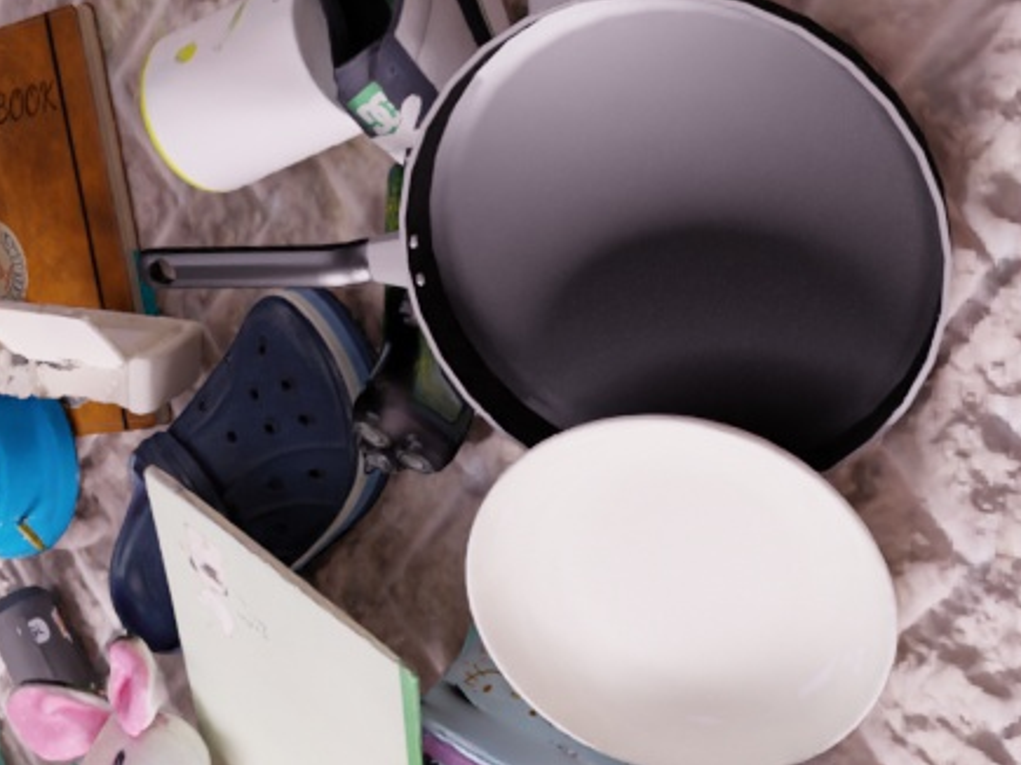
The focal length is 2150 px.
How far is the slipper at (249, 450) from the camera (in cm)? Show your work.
Edges: (364, 332), (124, 628)
Real size across the line of sight ≈ 19.7 cm
Apparent size = √((364 - 124)² + (628 - 332)²) = 381 px
Distance from the camera = focal length × real size / apparent size = 2150 × 19.7 / 381 = 111.2 cm
